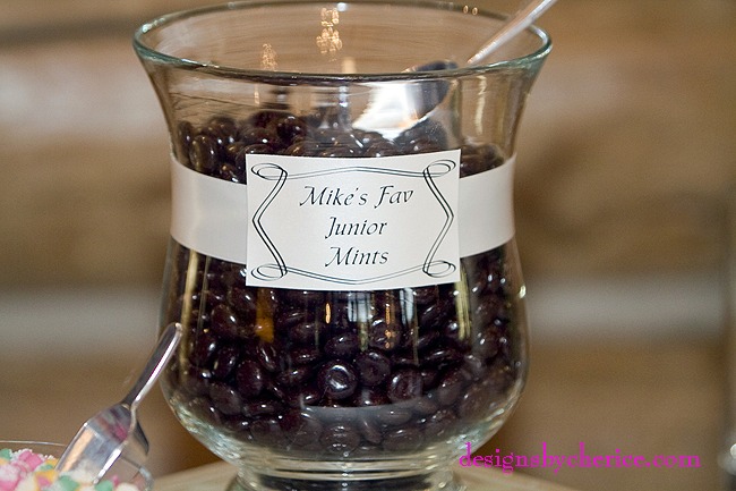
sensor-to-spoon handle at <154, 365> distance:
66.4cm.
the silver serving spoon at <118, 420> z distance from camera:
66.7cm.
deeper object, point <471, 56> vs point <348, 87>:
Point <471, 56>.
point <414, 116> z-depth:
63.7cm.
estimated depth of point <317, 172>:
62.8cm.
